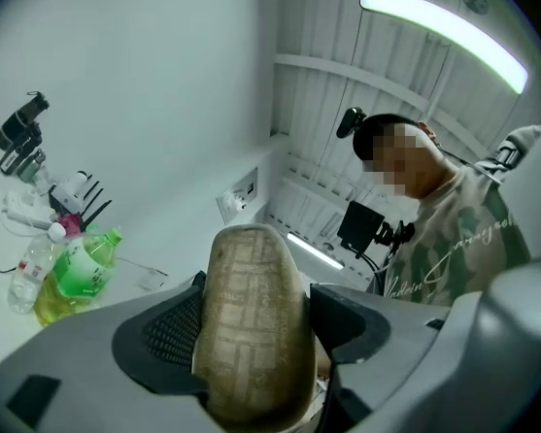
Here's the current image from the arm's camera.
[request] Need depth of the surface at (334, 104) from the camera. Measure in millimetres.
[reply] around 1289 millimetres
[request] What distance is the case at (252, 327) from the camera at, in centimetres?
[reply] around 7 centimetres
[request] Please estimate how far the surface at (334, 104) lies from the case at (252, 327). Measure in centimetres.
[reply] around 188 centimetres
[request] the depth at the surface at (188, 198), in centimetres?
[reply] around 112 centimetres
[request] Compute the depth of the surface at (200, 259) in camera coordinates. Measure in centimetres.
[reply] around 154 centimetres
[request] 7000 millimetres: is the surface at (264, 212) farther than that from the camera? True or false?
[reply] false
